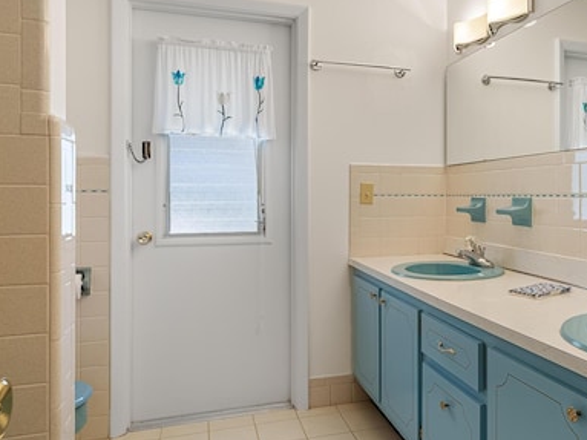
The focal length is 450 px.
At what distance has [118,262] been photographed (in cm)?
231

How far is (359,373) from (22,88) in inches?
76.8

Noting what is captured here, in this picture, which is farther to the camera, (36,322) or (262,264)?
(262,264)

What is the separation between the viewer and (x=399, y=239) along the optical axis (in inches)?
98.2

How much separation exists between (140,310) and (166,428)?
0.60m

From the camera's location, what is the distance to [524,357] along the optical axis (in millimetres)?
1084

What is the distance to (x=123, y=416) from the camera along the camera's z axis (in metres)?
2.38

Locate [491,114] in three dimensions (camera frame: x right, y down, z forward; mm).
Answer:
(987, -528, 2083)

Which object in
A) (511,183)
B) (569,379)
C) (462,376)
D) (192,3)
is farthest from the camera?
(192,3)

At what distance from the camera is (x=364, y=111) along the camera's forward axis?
2440 millimetres

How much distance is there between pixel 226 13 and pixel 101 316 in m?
1.64

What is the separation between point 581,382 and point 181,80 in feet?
7.17

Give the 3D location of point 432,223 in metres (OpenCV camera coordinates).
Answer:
(0.82, 0.02, 2.53)

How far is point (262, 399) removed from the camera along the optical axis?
2.59m

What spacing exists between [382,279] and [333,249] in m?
0.51

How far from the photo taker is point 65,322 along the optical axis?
4.01ft

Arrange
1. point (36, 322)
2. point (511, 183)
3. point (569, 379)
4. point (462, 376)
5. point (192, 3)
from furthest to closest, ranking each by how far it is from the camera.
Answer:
point (192, 3) > point (511, 183) > point (462, 376) > point (36, 322) > point (569, 379)

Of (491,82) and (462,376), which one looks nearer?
(462,376)

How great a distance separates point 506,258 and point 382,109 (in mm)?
1057

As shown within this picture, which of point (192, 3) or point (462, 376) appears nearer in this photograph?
point (462, 376)

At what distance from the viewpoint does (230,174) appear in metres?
2.52

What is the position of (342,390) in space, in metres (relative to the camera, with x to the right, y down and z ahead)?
(0.29, 0.93, 2.50)

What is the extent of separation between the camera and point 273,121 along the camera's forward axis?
97.1 inches
